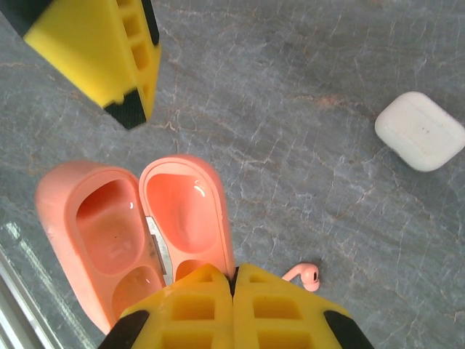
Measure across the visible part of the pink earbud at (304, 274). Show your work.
True size ≈ 2.4 cm
Edges: (291, 268), (319, 281)
Size in the image = √((319 − 291)² + (281 − 268)²) = 31 px
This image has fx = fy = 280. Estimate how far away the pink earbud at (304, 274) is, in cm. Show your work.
Depth = focal length × true size ÷ size in the image = 280 × 2.4 ÷ 31 = 21.7 cm
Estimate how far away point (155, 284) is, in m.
0.087
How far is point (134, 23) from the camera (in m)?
0.111
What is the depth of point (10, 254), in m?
0.318
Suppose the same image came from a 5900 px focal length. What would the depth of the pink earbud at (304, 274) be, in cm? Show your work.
Depth = focal length × true size ÷ size in the image = 5900 × 2.4 ÷ 31 = 456.8 cm
